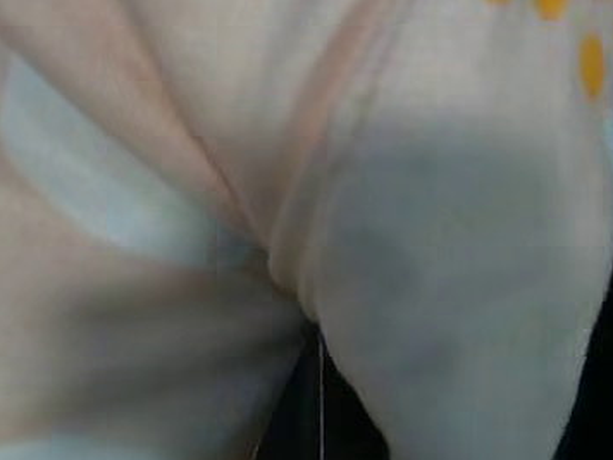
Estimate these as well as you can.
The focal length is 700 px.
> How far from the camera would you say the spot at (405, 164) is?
~62 millimeters.
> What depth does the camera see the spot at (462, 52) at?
~64 millimeters.
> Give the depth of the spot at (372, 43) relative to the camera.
~66 millimeters.
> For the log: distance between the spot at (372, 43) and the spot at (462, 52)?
~8 millimeters.
